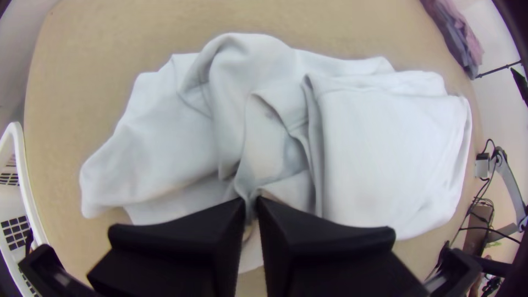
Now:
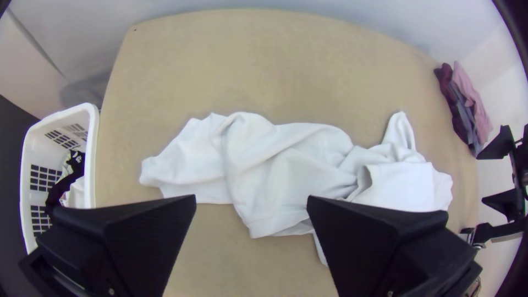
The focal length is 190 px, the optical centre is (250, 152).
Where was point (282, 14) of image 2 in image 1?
out of view
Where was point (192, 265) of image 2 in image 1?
out of view
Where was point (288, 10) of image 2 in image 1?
out of view
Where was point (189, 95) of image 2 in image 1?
[132, 44]
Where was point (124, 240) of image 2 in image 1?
on the gripper
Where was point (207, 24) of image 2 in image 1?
out of view
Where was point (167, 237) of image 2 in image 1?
on the gripper
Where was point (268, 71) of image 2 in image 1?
out of view
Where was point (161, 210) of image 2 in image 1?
on the gripper
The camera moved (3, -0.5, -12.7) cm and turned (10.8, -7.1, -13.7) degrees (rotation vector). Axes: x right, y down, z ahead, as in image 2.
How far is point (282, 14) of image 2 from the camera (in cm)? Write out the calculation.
Same point in image 1: out of view, so can't triangulate
Estimated depth ≈ 36.2 cm
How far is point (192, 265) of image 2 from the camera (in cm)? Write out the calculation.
Same point in image 1: out of view, so can't triangulate
Estimated depth ≈ 23.4 cm
